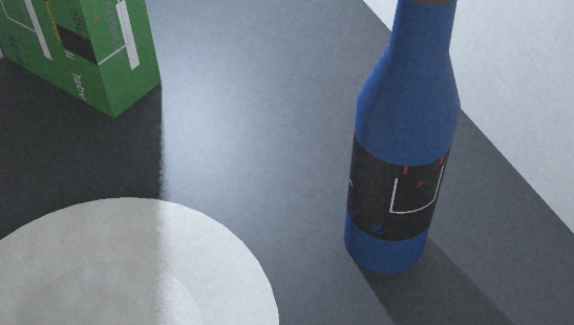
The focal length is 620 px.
* **the bottle at column 406, row 116 z distance from camera:** 34 cm
* **the point at column 366, row 234 depth from viewpoint:** 43 cm
* **3D dist the point at column 28, row 246 to the bottle at column 406, row 116:** 29 cm
* **camera-to-point at column 390, row 214 distance:** 40 cm
